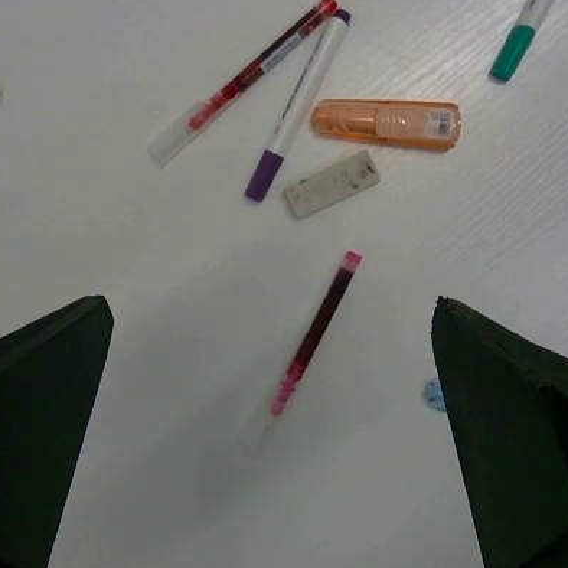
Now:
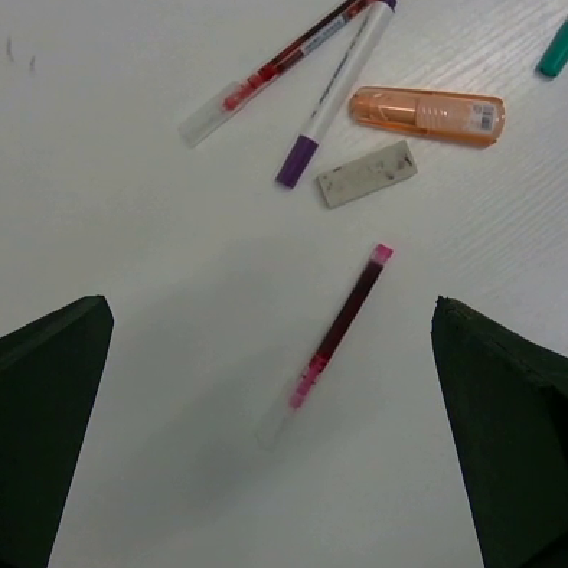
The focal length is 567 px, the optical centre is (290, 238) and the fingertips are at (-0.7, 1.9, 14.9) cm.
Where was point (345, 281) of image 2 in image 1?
[318, 289]
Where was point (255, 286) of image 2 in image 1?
[232, 298]
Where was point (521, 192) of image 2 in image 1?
[482, 193]
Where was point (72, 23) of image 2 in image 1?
[38, 53]
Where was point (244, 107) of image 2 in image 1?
[209, 125]
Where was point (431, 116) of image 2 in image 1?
[390, 124]
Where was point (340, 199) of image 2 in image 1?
[308, 210]
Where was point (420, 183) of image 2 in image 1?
[384, 190]
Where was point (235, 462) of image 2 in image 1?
[223, 471]
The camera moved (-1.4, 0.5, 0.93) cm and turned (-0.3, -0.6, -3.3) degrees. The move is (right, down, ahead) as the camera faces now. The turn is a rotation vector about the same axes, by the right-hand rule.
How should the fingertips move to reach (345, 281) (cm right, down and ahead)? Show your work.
Same point in image 1: (318, 289)
Lens distortion: small
Without the rotation = (318, 289) rotated by (0.3, 0.6, 3.3) degrees = (321, 288)
Disparity in x = 321 - 345 = -24 px
Pixels from centre = 321 - 290 = 31 px
Depth = (focal length * move right - pixels from centre * move ahead) / disparity = (567 * (-1.4) - 31 * 0.93) / (-24) = (-793.8 - 28.83) / (-24) = -822.63 / (-24) = 34.3 cm
Right of the camera = (x - centre x) * depth / focal length = (345 - 290) * 34.3 / 567 = 3.3 cm
Down from the camera = (y - centre y) * depth / focal length = (281 - 238) * 34.3 / 567 = 2.6 cm
From the fingertips = (right, down, depth) - fingertips = (3.3, 2.6, 34.3) - (-0.7, 1.9, 14.9) = (4.0, 0.7, 19.4) cm
Between the fingers? no
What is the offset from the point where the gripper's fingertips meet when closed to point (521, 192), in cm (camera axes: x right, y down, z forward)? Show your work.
Same point in image 1: (482, 193)
Lens distortion: small
Without the rotation = (482, 193) rotated by (0.3, 0.6, 3.3) degrees = (491, 201)
Disparity in x = 491 - 521 = -30 px
Pixels from centre = 491 - 290 = 201 px
Depth = (focal length * move right - pixels from centre * move ahead) / disparity = (567 * (-1.4) - 201 * 0.93) / (-30) = (-793.8 - 186.93) / (-30) = -980.73 / (-30) = 32.7 cm
Right of the camera = (x - centre x) * depth / focal length = (521 - 290) * 32.7 / 567 = 13.3 cm
Down from the camera = (y - centre y) * depth / focal length = (192 - 238) * 32.7 / 567 = -2.7 cm
From the fingertips = (right, down, depth) - fingertips = (13.3, -2.7, 32.7) - (-0.7, 1.9, 14.9) = (14.0, -4.6, 17.8) cm
Between the fingers? no
